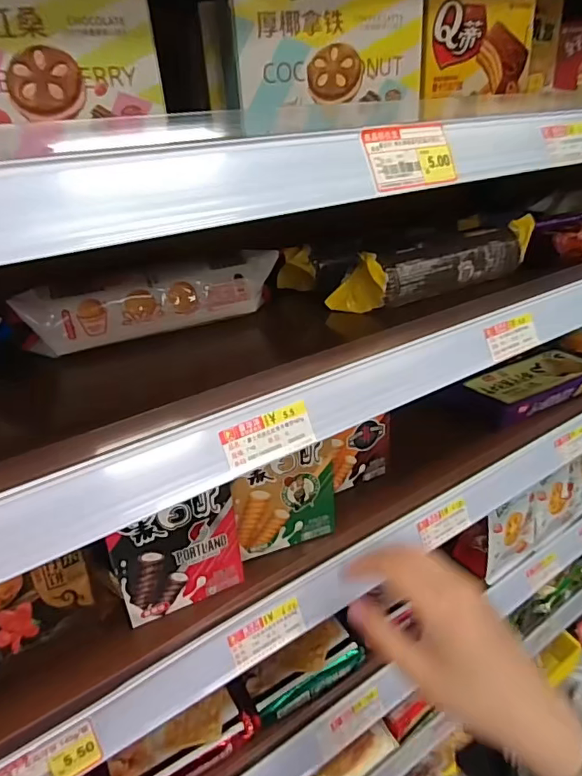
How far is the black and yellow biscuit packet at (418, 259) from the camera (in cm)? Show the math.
Endpoints: (332, 291), (529, 243)
Physical span ≈ 20.0 cm
Span in pixels = √((529 - 332)² + (291 - 243)²) = 203 px
Focal length ≈ 500 px
Depth = focal length × physical span / span in pixels = 500 × 20.0 / 203 = 49.3 cm
